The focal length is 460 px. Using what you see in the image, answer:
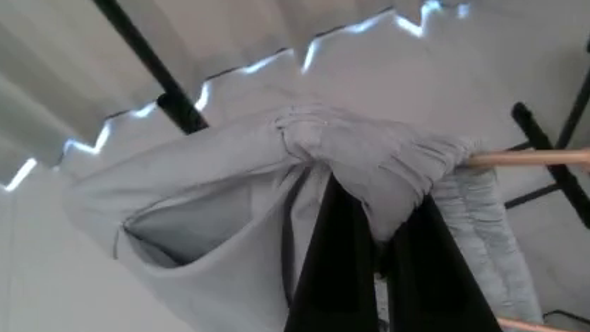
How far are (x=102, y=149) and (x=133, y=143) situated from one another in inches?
4.78

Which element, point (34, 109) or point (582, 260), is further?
point (34, 109)

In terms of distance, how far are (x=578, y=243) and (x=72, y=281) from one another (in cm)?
145.1

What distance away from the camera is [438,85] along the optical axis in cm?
145.0

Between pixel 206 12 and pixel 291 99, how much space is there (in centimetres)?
37.6

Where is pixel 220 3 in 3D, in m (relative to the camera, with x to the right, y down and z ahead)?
(-0.224, -0.498, 1.456)

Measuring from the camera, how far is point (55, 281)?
147.7 centimetres

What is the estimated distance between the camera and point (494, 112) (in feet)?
4.437

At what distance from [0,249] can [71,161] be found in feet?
1.178

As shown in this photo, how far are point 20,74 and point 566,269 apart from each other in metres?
1.603

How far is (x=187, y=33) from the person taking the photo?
4.969ft

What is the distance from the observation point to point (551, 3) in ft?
4.867

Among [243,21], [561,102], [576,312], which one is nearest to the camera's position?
[576,312]

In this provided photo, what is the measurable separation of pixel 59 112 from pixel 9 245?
0.475 metres

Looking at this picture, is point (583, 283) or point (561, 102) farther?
point (561, 102)

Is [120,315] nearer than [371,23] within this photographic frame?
Yes

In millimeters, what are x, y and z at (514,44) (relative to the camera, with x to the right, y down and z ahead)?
(707, -391, 1448)

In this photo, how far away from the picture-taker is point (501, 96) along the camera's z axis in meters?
1.369

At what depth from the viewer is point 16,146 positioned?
62.82 inches

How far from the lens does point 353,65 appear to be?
5.174ft

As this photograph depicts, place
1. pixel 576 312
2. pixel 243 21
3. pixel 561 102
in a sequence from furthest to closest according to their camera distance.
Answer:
pixel 243 21
pixel 561 102
pixel 576 312

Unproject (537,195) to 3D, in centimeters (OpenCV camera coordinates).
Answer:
(65.2, 8.0, 119.5)

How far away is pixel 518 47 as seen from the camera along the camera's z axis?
56.63 inches
